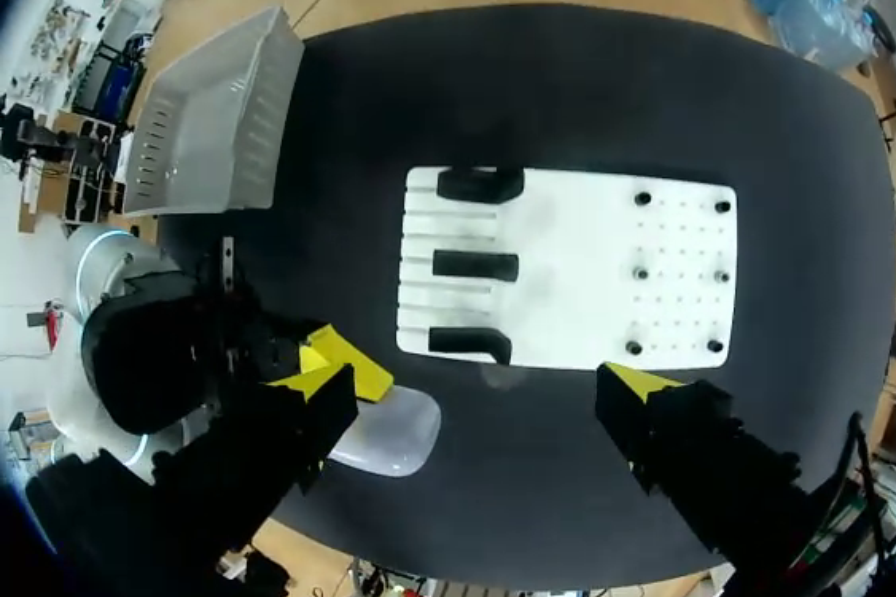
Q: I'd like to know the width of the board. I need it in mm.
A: 161 millimeters
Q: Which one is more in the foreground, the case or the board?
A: the case
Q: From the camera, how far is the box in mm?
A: 340 millimeters
